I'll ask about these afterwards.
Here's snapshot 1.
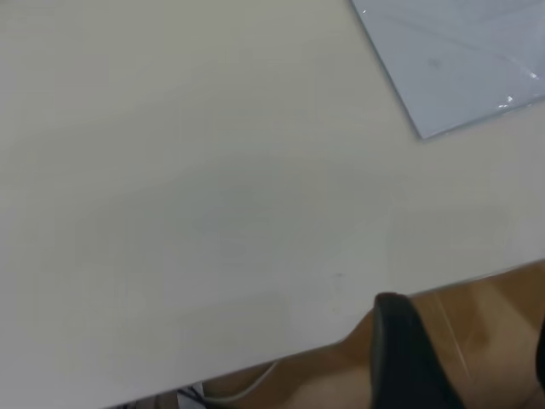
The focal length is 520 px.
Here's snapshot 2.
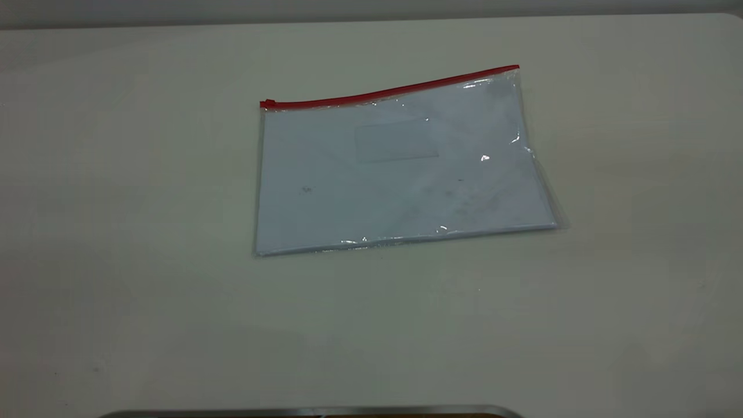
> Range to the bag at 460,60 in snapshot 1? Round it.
23 inches
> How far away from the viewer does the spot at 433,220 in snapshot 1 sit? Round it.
20 inches
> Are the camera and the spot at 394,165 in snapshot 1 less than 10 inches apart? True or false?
False
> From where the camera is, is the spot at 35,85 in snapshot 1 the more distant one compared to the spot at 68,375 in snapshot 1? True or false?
True
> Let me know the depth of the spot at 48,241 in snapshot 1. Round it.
20 inches
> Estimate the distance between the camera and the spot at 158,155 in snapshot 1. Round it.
22 inches
